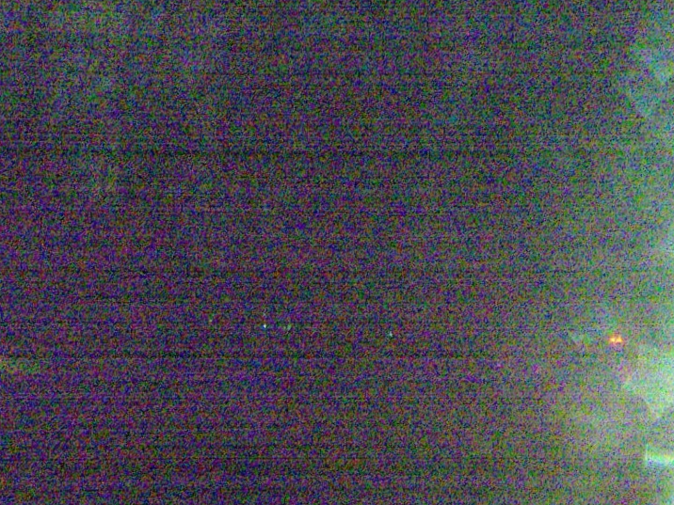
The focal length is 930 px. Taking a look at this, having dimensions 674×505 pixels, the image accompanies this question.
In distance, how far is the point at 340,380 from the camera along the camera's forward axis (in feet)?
19.2

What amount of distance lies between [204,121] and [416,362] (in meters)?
2.16

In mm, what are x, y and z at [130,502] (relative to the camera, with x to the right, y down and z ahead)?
(-1970, 2307, 8805)

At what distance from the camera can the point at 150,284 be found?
562 centimetres

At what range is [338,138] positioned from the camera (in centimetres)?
545

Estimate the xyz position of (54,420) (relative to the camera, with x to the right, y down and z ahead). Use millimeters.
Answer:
(-1472, 848, 4850)

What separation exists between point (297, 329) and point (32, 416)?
4.81 feet

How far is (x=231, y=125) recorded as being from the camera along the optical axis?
5.27m

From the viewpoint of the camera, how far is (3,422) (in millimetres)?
4555

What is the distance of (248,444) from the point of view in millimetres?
5160

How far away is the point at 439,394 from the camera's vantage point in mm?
6243

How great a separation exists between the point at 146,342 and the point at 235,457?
1724 mm

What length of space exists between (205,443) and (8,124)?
1884 millimetres

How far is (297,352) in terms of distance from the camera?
17.1ft

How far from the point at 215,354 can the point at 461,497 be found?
20.1ft

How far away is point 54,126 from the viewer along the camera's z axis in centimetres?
648

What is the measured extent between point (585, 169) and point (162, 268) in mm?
26128

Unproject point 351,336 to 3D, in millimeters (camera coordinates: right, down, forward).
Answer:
(95, 478, 5483)
